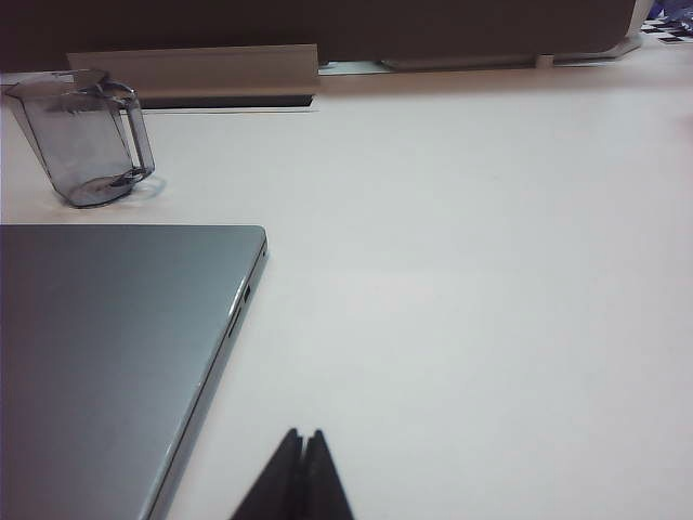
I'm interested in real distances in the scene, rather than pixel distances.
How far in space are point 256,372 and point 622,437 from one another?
186 millimetres

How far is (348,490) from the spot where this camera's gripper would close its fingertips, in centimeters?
13.7

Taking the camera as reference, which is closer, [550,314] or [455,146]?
[550,314]

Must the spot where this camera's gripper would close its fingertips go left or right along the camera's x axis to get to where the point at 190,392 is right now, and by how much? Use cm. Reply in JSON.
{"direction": "left", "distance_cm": 7.0}

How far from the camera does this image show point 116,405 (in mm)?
237

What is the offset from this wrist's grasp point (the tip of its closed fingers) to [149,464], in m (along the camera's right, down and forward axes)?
(-0.077, 0.050, 0.115)

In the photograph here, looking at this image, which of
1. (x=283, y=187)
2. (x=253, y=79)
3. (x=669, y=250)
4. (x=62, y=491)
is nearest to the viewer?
(x=62, y=491)

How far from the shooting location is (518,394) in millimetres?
253

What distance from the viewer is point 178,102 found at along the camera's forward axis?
682 millimetres

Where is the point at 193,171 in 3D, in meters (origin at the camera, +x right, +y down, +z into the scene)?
(-0.159, -0.087, 0.493)

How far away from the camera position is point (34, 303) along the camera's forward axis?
301mm

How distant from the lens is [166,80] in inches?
28.63

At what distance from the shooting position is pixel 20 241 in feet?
1.185

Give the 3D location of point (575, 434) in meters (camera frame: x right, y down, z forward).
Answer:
(0.105, 0.083, 0.234)

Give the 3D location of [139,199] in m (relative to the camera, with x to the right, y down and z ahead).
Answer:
(-0.194, -0.053, 0.450)

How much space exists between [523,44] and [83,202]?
59.9cm

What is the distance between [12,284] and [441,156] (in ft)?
1.232

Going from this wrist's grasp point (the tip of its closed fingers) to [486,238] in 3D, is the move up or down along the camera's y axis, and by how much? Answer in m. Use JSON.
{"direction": "up", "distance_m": 0.052}

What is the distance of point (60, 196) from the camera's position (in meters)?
0.460

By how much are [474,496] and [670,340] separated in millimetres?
155

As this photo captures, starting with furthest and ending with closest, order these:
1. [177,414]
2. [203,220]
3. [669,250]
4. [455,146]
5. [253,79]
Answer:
[253,79], [455,146], [203,220], [669,250], [177,414]

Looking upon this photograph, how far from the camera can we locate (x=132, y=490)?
0.202 m

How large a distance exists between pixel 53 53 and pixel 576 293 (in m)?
0.807

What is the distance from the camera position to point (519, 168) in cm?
46.5

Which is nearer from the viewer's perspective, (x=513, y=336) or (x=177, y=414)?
(x=177, y=414)

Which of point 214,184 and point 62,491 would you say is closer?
point 62,491

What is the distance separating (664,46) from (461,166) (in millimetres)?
570
